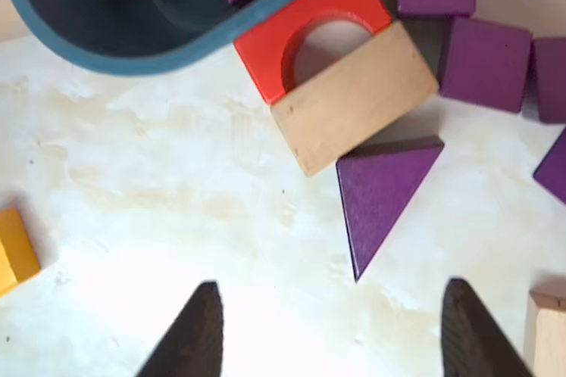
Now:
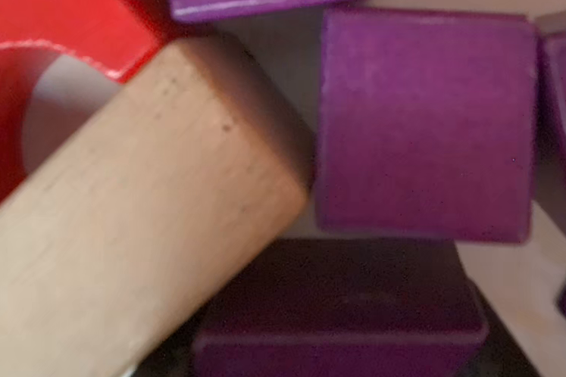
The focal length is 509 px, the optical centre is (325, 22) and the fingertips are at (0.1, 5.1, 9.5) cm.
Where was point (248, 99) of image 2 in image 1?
[421, 46]
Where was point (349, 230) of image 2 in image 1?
[452, 99]
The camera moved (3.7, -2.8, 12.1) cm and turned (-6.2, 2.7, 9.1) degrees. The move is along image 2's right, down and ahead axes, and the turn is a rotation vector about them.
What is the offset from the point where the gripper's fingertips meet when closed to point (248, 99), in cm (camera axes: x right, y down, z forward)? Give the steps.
Match in image 1: (421, 46)
Lens distortion: small
With the camera's turn undone = (421, 46) rotated by (6.2, -2.7, -9.1) degrees = (395, -22)
Shift in x = 395 - 248 = 147 px
Pixels from centre = 395 - 325 = 70 px
Depth = (focal length × move right - pixels from centre × move ahead) / shift = (509 × 3.7 - 70 × 12.1) / 147 = (1883.3 - 847) / 147 = 1036.3 / 147 = 7.0 cm
Right of the camera = (x - centre x) × depth / focal length = (248 - 325) × 7.0 / 509 = -1.1 cm
Down from the camera = (y - centre y) × depth / focal length = (99 - 22) × 7.0 / 509 = 1.1 cm
Offset = (right, down, depth) - fingertips = (-1.1, 1.1, 7.0) - (0.1, 5.1, 9.5) = (-1.2, -4.0, -2.5) cm
If I closed now, would that point be between the fingertips? no
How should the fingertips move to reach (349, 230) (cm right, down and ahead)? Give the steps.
Match in image 1: (452, 99)
Lens distortion: small
With the camera's turn undone = (452, 99) rotated by (6.2, -2.7, -9.1) degrees = (432, 24)
Shift in y = 24 - 230 = -206 px
Pixels from centre = 24 - 22 = 2 px
Depth = (focal length × move down - pixels from centre × move ahead) / shift = (509 × (-2.8) - 2 × 12.1) / (-206) = (-1425.2 - 24.2) / (-206) = -1449.4 / (-206) = 7.0 cm
Right of the camera ≈ 0.3 cm
Down from the camera ≈ 2.7 cm
Offset = (right, down, depth) - fingertips = (0.3, 2.7, 7.0) - (0.1, 5.1, 9.5) = (0.2, -2.4, -2.5) cm
If I closed now, would that point be between the fingertips? no
